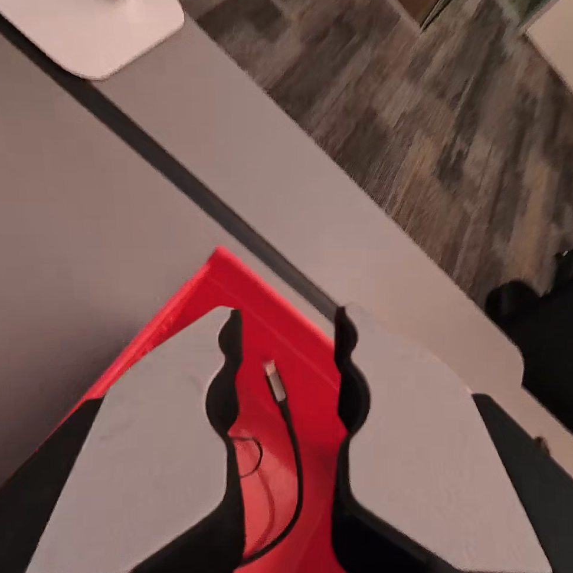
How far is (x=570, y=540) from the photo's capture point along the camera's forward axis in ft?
0.206

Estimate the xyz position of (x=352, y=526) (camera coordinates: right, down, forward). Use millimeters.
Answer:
(10, 37, 67)

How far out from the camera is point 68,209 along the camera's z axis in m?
0.360

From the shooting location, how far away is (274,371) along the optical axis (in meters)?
0.326

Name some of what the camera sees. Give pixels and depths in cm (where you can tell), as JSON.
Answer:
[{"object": "dark groove", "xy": [194, 179], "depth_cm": 43.5}, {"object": "thin black USB-C cable", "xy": [277, 386]}]

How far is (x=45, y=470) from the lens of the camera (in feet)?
0.250

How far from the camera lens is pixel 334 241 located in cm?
50.1

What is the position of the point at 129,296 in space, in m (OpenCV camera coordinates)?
(-0.116, 0.012, 0.357)

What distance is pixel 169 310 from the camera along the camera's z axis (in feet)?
0.834

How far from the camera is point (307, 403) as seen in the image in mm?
349

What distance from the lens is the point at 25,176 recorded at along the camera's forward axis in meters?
0.354
